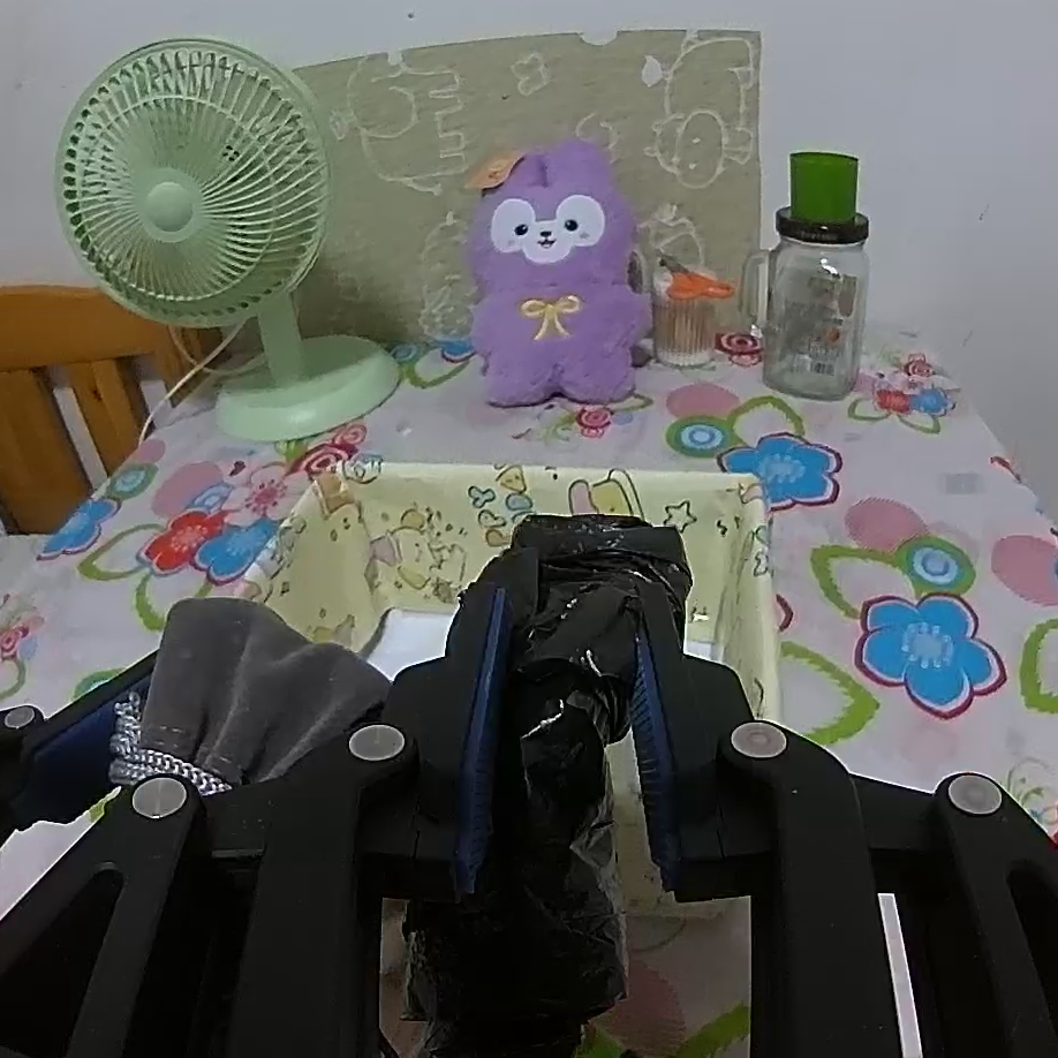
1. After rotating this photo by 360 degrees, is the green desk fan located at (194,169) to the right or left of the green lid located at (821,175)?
left
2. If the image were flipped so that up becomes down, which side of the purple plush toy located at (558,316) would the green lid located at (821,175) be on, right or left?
right
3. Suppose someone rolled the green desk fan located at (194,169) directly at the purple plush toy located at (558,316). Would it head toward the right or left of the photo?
right
